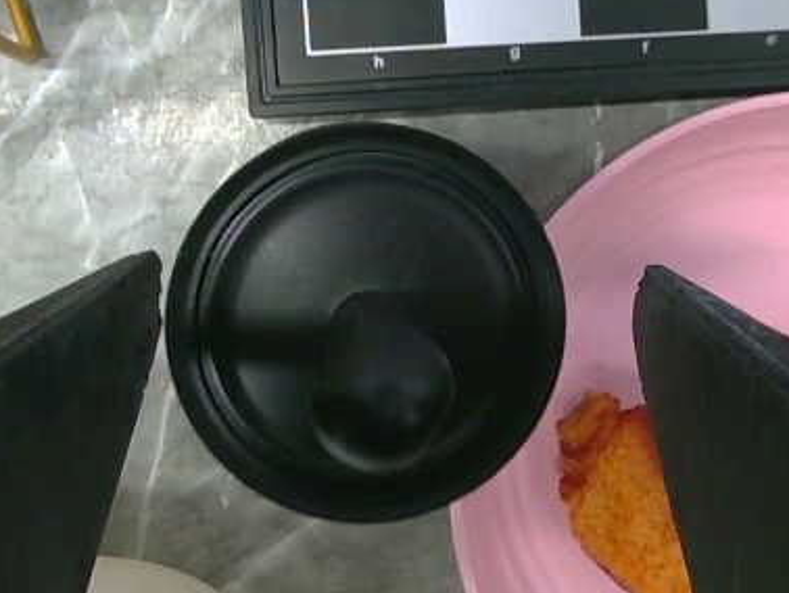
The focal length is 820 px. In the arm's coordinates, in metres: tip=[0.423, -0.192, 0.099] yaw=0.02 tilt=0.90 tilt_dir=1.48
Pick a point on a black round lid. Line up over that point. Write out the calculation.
Black round lid: pixel (362, 243)
Going straight down, the gripper lands at: (394, 277)
Offset right in the image: about -0.007 m
Offset up in the image: about 0.008 m
Image right, in the arm's axes = (cos(yaw), sin(yaw)) = (cos(0.02), sin(0.02)) = (1.000, 0.020)
Image up, in the arm's axes = (-sin(yaw), cos(yaw)) = (-0.020, 1.000)
Move = offset right * image right + offset up * image up = -0.007 * (1.000, 0.020) + 0.008 * (-0.020, 1.000) = (-0.007, 0.008) m
New position = tip + move = (0.423, -0.192) + (-0.007, 0.008) = (0.416, -0.184) m
Distance to move = sqrt((-0.007)^2 + 0.008^2) = 0.011 m
Lined up before the move (within 0.02 m)? 0.011 < 0.02, so yes
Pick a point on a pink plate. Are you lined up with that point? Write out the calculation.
Pink plate: pixel (785, 201)
Going straight down, the gripper lands at: (394, 277)
Offset right in the image: about 0.121 m
Offset up in the image: about 0.014 m
Image right, in the arm's axes = (cos(yaw), sin(yaw)) = (cos(0.02), sin(0.02)) = (1.000, 0.020)
Image up, in the arm's axes = (-sin(yaw), cos(yaw)) = (-0.020, 1.000)
Move = offset right * image right + offset up * image up = 0.121 * (1.000, 0.020) + 0.014 * (-0.020, 1.000) = (0.121, 0.016) m
New position = tip + move = (0.423, -0.192) + (0.121, 0.016) = (0.544, -0.176) m
Distance to move = sqrt(0.121^2 + 0.016^2) = 0.122 m
Lined up (within 0.02 m)? 0.122 >= 0.02, so no
